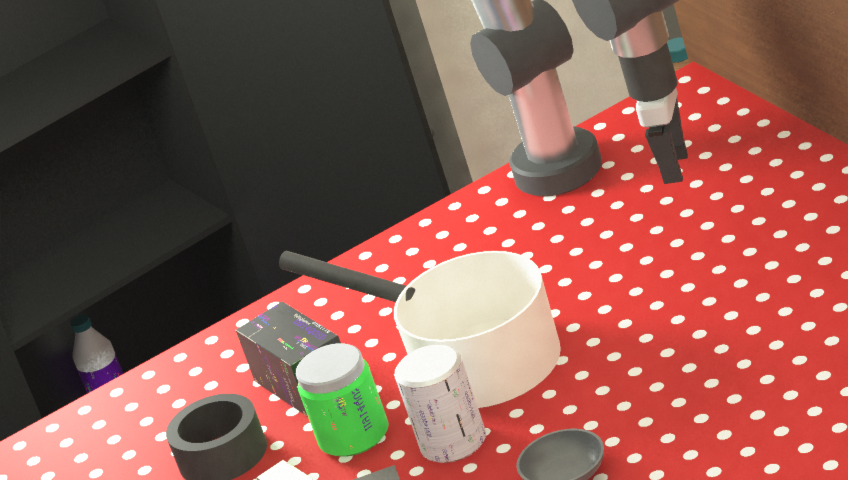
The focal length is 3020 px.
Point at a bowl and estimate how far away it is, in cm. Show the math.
Location: (561, 456)
Edges: (520, 454), (603, 454)
Span in pixels = 603 - 520 = 83 px
Actual span ~ 8.9 cm
Distance from the camera = focal length * actual span / span in pixels = 3020 * 8.9 / 83 = 323.8 cm
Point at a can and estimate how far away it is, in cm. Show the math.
Location: (440, 403)
Edges: (421, 348), (458, 459)
Span in pixels = sqrt((458 - 421)**2 + (459 - 348)**2) = 117 px
Actual span ~ 12.6 cm
Distance from the camera = focal length * actual span / span in pixels = 3020 * 12.6 / 117 = 325.2 cm
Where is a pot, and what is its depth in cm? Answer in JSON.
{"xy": [466, 311], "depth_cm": 345.6}
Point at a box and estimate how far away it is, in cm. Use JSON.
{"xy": [281, 349], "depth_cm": 340.1}
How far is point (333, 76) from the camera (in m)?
4.304
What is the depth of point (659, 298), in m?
3.416
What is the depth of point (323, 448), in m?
3.330
